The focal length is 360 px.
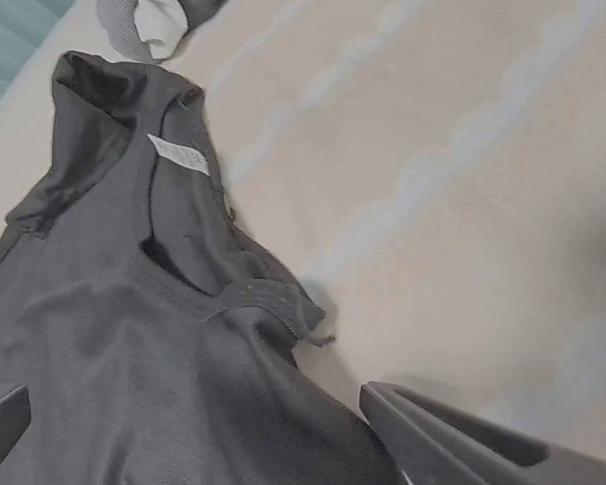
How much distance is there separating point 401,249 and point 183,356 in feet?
0.311

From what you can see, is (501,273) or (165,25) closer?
(501,273)

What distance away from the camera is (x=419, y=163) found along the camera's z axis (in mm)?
138

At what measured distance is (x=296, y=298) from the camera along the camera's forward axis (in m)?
0.118

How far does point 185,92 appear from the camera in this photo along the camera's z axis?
0.714ft

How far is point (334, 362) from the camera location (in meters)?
0.125

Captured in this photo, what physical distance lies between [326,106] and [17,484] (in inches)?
10.99

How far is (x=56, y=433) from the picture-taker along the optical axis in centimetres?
15.8

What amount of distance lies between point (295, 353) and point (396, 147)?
8.7 centimetres

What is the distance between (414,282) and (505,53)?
3.90 inches

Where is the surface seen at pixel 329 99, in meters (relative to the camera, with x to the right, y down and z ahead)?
(0.015, -0.068, 0.172)

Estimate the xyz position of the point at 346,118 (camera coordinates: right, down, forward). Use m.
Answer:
(0.021, -0.055, 0.162)

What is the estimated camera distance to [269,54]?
20.8 cm

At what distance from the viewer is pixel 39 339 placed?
195 millimetres

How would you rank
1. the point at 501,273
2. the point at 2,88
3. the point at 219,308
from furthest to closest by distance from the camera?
the point at 2,88 > the point at 219,308 > the point at 501,273

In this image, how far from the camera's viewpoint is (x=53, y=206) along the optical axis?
0.799 ft

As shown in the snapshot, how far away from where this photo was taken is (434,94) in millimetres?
146

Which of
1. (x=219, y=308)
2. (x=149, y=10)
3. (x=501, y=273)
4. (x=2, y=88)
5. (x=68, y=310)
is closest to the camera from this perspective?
(x=501, y=273)

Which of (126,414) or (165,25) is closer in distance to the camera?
(126,414)

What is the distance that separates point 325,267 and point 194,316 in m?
0.058

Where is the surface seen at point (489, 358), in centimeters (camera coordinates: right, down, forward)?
(5.5, 3.3, 10.5)

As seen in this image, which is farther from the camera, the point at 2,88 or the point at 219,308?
the point at 2,88

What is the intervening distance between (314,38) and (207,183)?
10.5 cm
